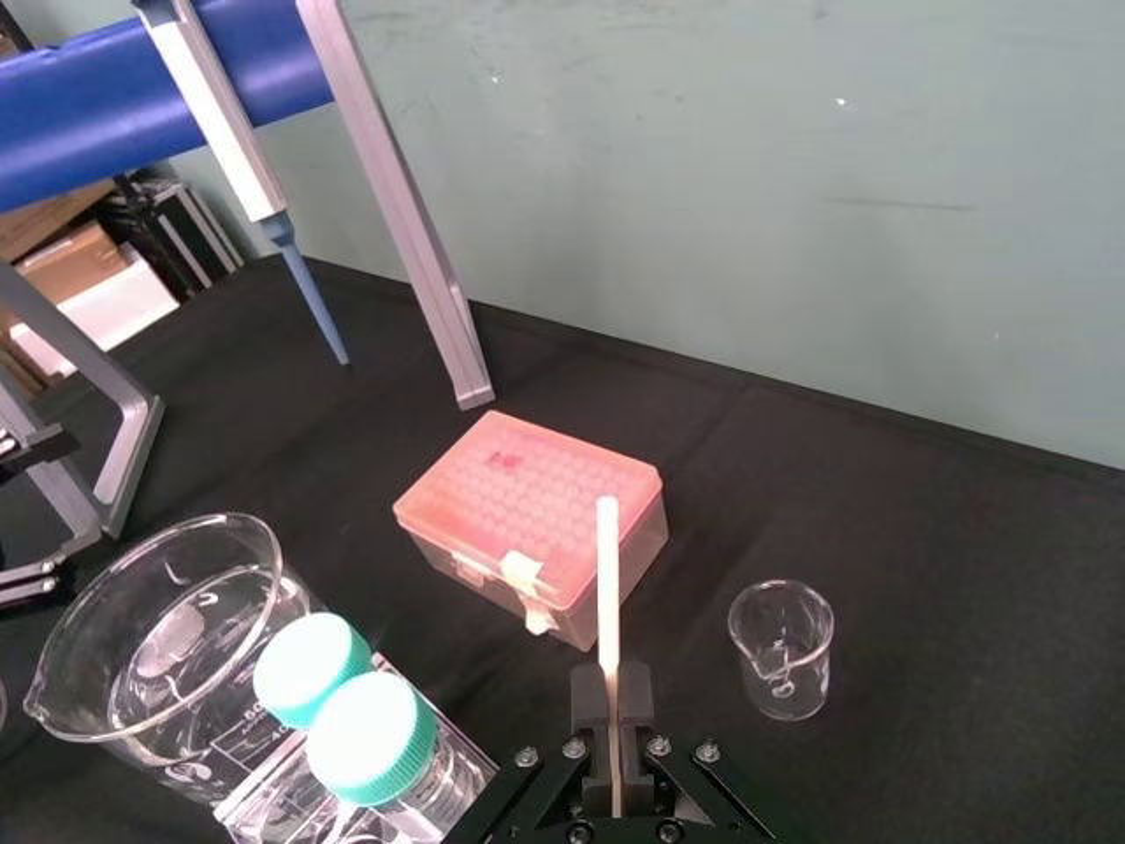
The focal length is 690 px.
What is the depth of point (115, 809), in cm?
33.0
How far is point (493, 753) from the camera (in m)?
0.307
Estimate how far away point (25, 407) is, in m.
0.433
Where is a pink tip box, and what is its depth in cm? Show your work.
Pixel: (501, 517)
Endpoints: (446, 452), (638, 580)
Span in pixels = √((638 − 446)² + (580 − 452)²) = 231 px
Real span ≈ 12.3 cm
Distance from the camera = focal length × real span ÷ span in pixels = 690 × 12.3 ÷ 231 = 36.7 cm
